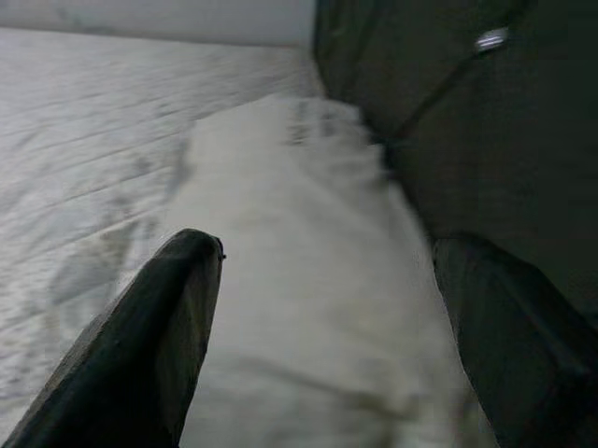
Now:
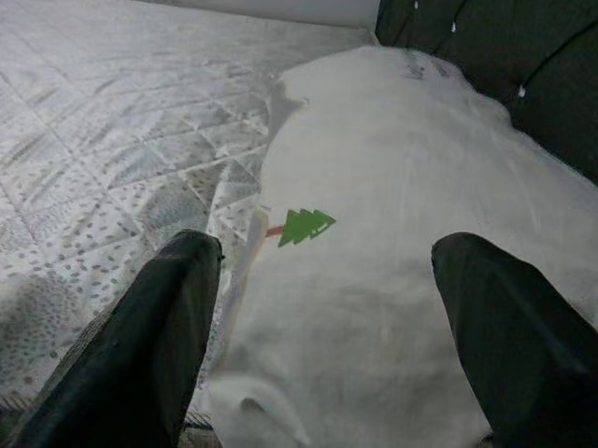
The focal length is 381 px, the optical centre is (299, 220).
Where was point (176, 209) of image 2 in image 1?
[84, 279]
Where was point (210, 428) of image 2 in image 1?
out of view
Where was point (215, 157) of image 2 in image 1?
[131, 214]
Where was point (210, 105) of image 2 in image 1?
[131, 155]
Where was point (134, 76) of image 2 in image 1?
[57, 126]
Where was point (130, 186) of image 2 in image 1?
[37, 258]
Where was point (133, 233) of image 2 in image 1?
[34, 313]
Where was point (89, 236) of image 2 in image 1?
out of view
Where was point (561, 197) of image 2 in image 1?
[390, 281]
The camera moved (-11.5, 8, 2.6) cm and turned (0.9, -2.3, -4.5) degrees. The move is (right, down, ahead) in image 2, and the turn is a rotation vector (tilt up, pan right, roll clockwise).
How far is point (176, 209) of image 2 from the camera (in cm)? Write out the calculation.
Same point in image 1: (84, 279)
Lens distortion: small
With the camera's turn undone = (84, 279) rotated by (-0.9, 2.3, 4.5) degrees = (99, 268)
Parallax in x = 99 - 176 = -77 px
Pixels from centre = 99 - 299 = -200 px
Depth = (focal length * move right - pixels from centre * move ahead) / parallax = (381 * (-11.5) - (-200) * 2.6) / (-77) = (-4381.5 - (-520)) / (-77) = -3861.5 / (-77) = 50.1 cm
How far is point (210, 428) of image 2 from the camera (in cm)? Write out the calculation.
Same point in image 1: out of view, so can't triangulate
Estimated depth: about 29.8 cm
